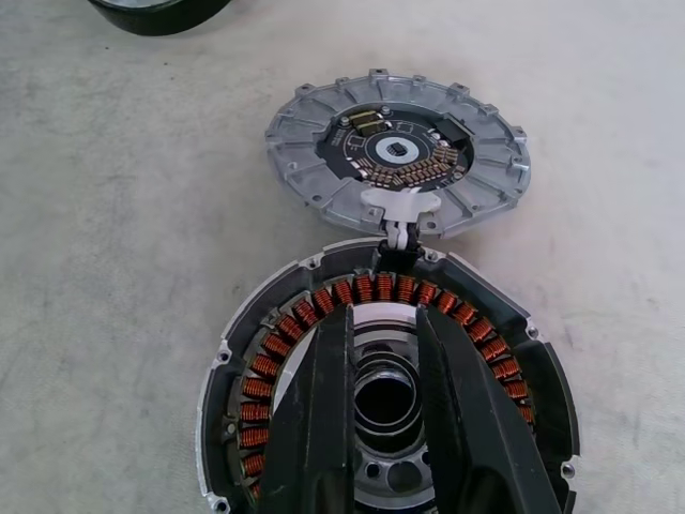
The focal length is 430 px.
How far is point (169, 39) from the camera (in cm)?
18.6
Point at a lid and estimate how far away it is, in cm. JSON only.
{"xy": [381, 147], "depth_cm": 15.0}
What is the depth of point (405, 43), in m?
0.193
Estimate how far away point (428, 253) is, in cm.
12.0
